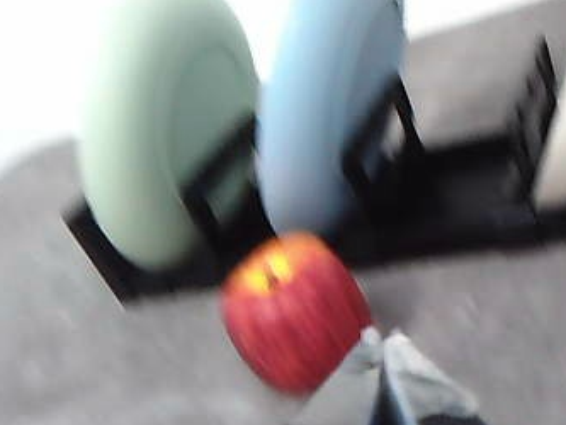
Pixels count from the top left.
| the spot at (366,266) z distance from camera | 47.3 cm |
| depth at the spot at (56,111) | 107.6 cm |
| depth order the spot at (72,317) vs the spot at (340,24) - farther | the spot at (72,317) |
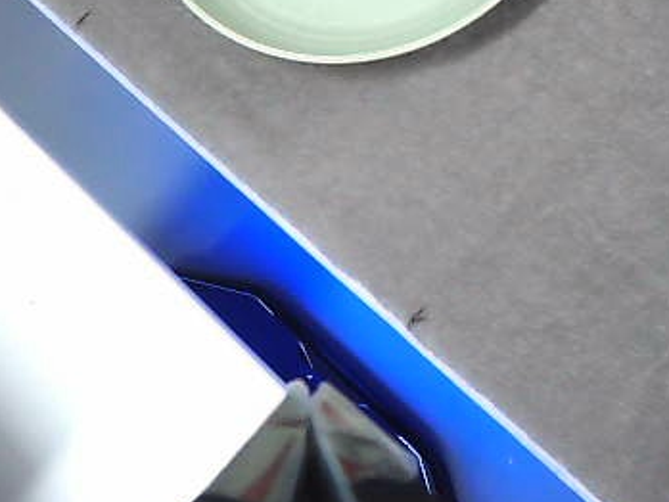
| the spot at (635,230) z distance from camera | 36.1 cm |
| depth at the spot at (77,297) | 39.0 cm |
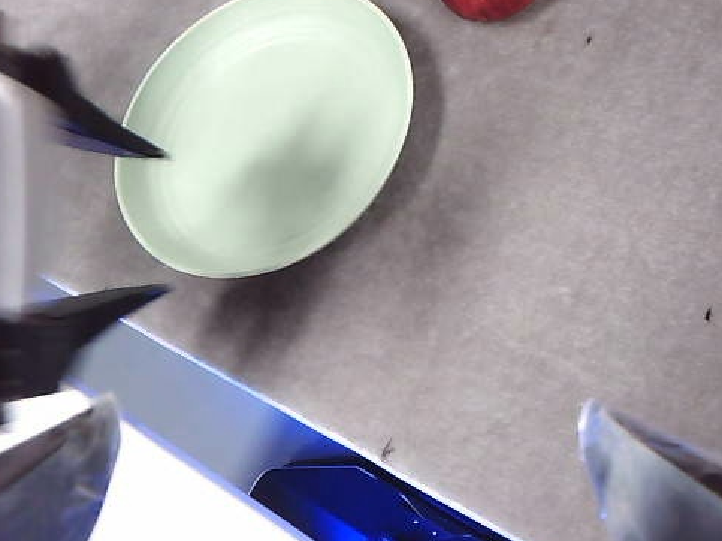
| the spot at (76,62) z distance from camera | 52.6 cm |
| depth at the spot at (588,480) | 30.3 cm |
